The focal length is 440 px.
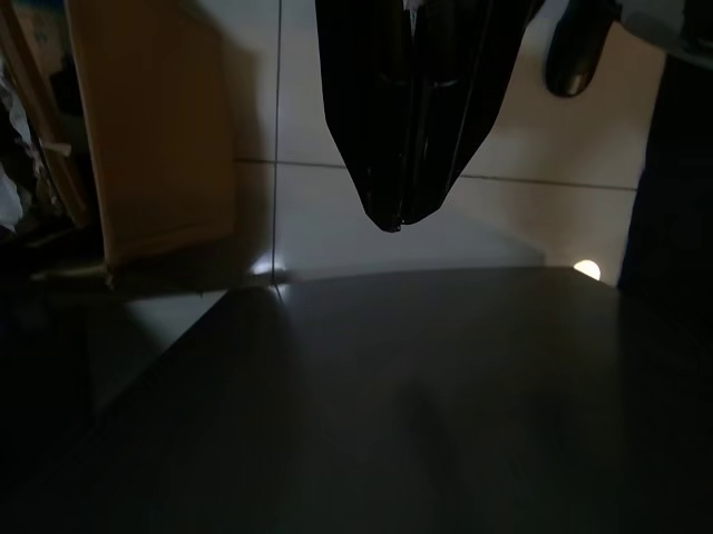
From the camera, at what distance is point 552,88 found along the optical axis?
23.04 inches

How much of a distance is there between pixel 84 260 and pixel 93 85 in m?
0.117

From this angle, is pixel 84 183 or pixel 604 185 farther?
pixel 604 185

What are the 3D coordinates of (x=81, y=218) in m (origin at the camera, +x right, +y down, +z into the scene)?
(-0.184, -0.037, 0.292)

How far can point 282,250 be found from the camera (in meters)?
0.620

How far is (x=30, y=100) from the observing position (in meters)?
0.254

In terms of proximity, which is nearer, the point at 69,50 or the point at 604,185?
the point at 69,50

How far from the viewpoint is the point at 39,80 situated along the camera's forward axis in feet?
0.869

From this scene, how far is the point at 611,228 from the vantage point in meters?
0.645

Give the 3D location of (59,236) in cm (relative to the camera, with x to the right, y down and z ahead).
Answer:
(-20.0, -2.6, 29.3)

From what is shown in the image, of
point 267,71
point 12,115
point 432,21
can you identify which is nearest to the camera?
point 432,21

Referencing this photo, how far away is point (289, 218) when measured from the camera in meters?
0.611

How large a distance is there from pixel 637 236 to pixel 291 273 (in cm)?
49.6

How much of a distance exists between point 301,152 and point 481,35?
550 mm

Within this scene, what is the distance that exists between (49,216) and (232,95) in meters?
0.341

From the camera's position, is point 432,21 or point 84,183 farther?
point 84,183

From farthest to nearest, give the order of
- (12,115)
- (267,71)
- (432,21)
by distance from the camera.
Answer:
(267,71)
(12,115)
(432,21)

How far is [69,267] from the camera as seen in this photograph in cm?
30.7

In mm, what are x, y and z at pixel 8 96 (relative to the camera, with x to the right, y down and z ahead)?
(-199, -102, 250)

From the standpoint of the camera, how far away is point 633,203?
2.097 ft

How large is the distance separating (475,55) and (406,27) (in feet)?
0.038

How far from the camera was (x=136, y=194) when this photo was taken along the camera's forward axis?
1.064 ft

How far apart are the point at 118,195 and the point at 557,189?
55.8 centimetres
